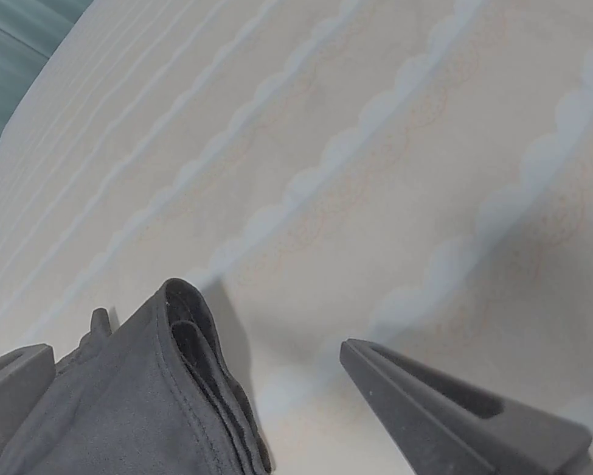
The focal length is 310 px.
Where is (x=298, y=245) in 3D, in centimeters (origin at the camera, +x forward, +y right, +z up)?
(15.8, 0.1, -0.4)

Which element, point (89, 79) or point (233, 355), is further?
point (89, 79)

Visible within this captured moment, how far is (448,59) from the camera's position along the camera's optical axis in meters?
0.15

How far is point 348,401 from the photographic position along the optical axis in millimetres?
127

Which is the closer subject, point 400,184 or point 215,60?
point 400,184

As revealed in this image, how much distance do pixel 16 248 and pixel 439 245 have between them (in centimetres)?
50.2

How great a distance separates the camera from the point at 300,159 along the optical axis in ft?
0.56

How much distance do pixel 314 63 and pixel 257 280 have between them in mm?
135

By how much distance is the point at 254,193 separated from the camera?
17.8cm

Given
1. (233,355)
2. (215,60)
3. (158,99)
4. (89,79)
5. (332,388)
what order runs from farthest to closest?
(89,79) > (158,99) > (215,60) > (233,355) > (332,388)

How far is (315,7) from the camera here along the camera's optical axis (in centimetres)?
19.8

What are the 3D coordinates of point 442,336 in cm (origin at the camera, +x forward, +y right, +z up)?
(12.1, 5.6, -3.7)

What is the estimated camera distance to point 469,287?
12.1 cm

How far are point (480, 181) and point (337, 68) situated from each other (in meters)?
0.10

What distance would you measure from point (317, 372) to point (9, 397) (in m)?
0.11

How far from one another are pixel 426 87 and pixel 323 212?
0.08m

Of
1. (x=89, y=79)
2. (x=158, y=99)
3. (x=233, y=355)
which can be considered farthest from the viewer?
(x=89, y=79)

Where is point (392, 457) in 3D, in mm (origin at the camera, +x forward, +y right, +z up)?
(113, 41, -83)

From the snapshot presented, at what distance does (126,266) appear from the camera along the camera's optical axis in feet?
0.69

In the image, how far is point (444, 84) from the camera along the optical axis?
144 mm

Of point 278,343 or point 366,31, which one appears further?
point 366,31

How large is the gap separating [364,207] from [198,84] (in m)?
0.18

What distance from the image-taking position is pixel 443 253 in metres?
0.13
